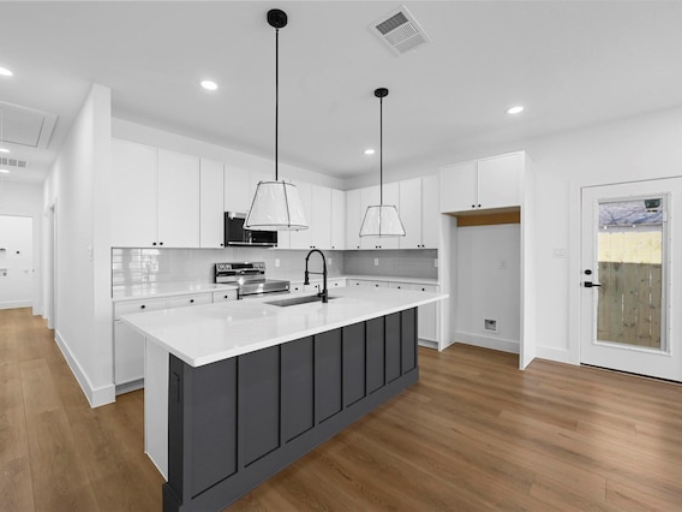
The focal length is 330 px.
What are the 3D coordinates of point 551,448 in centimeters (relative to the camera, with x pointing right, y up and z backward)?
(142, -130, -227)

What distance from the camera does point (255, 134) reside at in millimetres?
3897

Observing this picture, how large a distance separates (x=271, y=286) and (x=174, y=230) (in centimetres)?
131

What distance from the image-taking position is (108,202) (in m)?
2.81

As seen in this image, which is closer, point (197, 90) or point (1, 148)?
point (197, 90)

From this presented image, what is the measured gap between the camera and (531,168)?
4.02 meters

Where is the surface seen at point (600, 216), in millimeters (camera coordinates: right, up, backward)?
(2893, 436, -3762)

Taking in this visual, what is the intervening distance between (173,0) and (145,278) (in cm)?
285

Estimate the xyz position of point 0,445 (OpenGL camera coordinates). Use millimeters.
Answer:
(-2333, -1294, -2162)

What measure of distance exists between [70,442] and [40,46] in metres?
2.75

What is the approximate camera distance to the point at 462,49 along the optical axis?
2.34 metres

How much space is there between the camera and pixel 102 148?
2763 mm

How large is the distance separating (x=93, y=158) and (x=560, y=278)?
501 cm

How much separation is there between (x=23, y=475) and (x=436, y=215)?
15.0 feet

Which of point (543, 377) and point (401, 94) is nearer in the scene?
point (401, 94)

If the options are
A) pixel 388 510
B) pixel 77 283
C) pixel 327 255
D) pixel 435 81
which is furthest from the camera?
pixel 327 255

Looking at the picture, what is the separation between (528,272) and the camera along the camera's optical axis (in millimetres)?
3927

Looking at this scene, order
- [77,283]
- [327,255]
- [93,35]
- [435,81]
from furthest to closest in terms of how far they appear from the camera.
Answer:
[327,255] → [77,283] → [435,81] → [93,35]

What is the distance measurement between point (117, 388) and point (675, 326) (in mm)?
5406

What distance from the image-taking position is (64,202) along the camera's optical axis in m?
3.93

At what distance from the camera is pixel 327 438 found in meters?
2.31

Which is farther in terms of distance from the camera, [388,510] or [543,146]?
[543,146]

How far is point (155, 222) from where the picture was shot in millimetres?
3365
